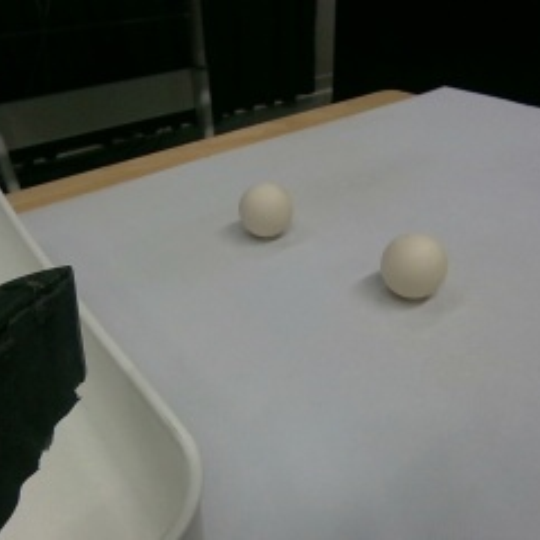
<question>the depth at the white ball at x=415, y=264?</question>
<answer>279 mm</answer>
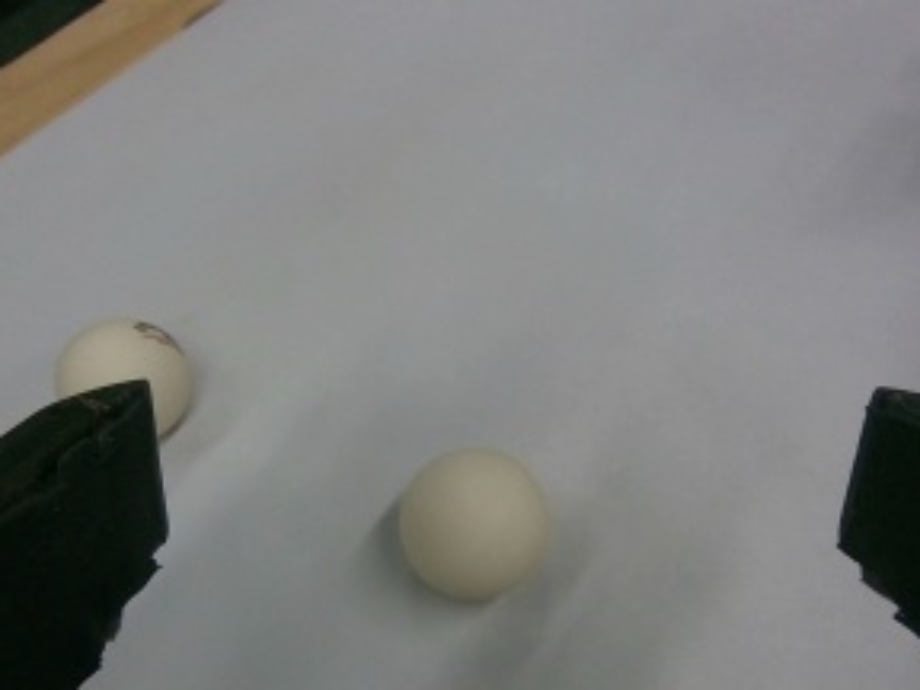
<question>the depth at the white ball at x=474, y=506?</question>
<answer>169 mm</answer>
